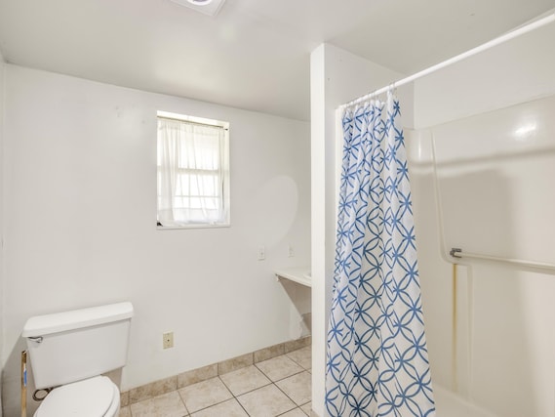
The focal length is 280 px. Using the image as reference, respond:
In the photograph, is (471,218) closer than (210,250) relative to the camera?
Yes

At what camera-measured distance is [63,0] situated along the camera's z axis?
1.15 metres

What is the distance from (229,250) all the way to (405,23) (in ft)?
6.08

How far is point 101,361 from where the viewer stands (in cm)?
162

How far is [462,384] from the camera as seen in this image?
1.56m

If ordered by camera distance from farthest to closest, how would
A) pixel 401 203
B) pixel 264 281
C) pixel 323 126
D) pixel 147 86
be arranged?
pixel 264 281, pixel 147 86, pixel 323 126, pixel 401 203

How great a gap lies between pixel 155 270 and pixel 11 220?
2.84 ft

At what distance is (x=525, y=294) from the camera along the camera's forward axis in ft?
4.46

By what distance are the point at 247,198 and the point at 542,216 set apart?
1839 mm

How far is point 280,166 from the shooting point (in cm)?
259

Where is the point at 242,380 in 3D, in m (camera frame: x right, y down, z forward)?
(-0.27, 1.33, 2.17)

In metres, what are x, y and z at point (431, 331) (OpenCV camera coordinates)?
(0.92, 0.74, 1.71)

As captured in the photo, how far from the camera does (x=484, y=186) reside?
153cm

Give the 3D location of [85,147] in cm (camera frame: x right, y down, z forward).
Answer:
(-125, -39, 179)

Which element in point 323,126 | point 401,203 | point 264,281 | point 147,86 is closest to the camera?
point 401,203

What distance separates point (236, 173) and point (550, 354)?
212 centimetres

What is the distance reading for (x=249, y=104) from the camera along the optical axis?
2.29m

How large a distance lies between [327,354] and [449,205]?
1.09 meters

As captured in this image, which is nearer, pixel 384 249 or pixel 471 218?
pixel 384 249

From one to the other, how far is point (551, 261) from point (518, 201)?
0.97 ft

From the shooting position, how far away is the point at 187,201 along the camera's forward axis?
86.2 inches

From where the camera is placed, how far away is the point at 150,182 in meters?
2.01
